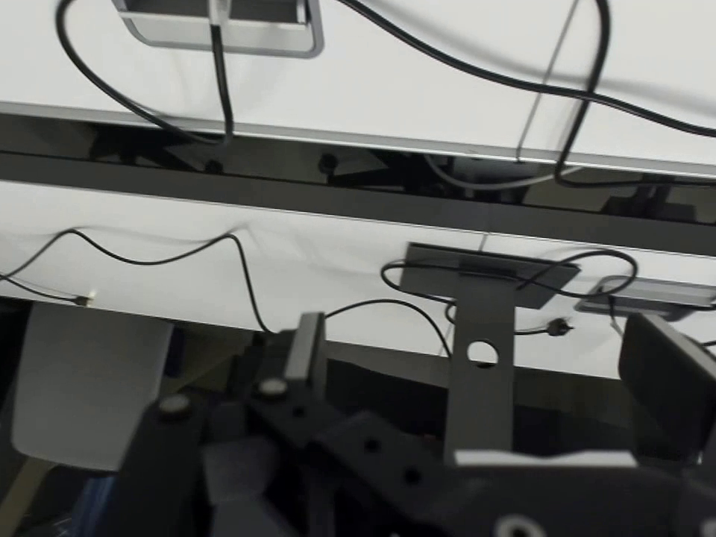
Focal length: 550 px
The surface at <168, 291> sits 111cm from the camera.
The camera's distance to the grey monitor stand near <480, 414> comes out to 65cm.
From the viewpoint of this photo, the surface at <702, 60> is 39cm away.
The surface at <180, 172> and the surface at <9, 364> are 251cm apart.
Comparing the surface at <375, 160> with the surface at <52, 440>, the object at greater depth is the surface at <52, 440>.
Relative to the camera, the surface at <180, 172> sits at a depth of 70cm.
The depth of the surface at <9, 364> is 267cm.
